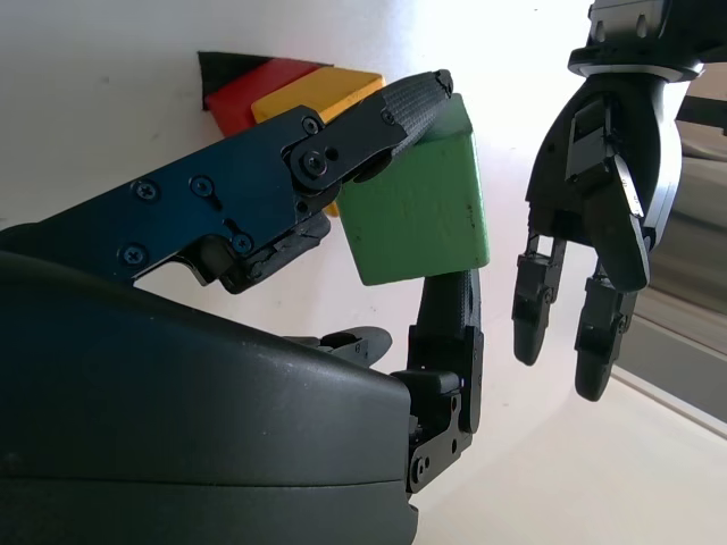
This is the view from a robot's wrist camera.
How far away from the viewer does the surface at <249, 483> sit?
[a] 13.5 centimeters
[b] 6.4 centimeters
b

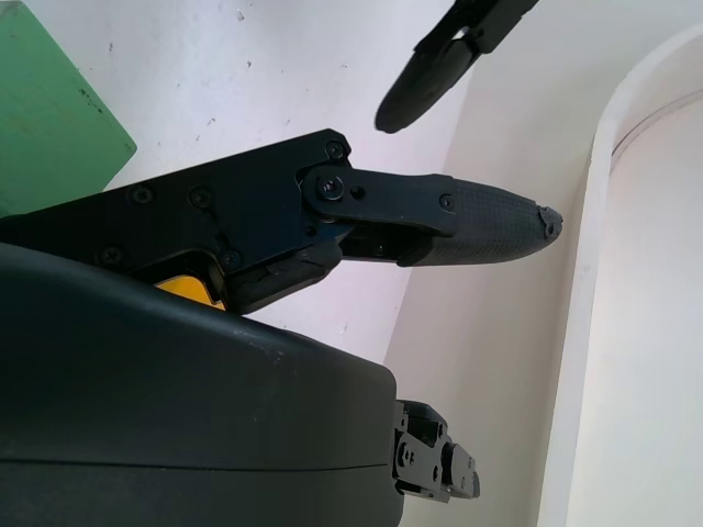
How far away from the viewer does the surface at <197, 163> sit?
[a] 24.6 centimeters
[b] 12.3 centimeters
a

